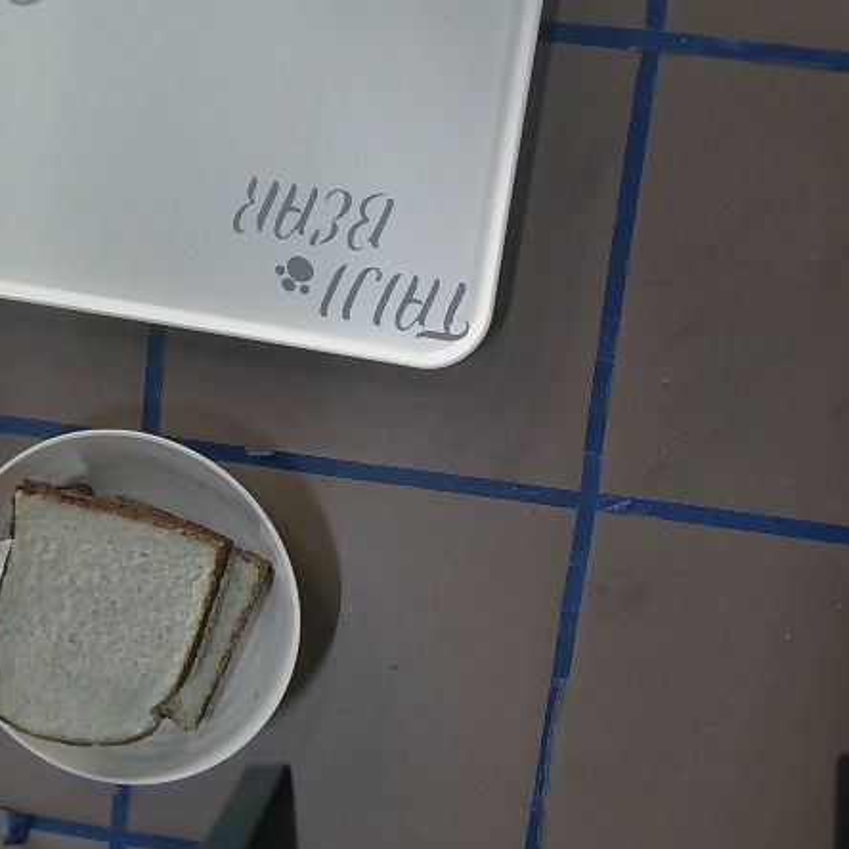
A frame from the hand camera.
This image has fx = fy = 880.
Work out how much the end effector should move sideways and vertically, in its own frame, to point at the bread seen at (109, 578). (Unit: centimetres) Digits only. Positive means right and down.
[-21.5, 3.3]
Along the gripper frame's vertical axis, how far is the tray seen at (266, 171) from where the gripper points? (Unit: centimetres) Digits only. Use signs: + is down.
-18.2
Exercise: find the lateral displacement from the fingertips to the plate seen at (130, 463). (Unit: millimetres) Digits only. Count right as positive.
-212
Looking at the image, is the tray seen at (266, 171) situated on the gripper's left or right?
left
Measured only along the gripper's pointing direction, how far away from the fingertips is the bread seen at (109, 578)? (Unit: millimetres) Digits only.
305
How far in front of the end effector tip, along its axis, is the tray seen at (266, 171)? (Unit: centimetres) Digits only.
32.7
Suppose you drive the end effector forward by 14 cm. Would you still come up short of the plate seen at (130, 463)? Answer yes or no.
Yes.
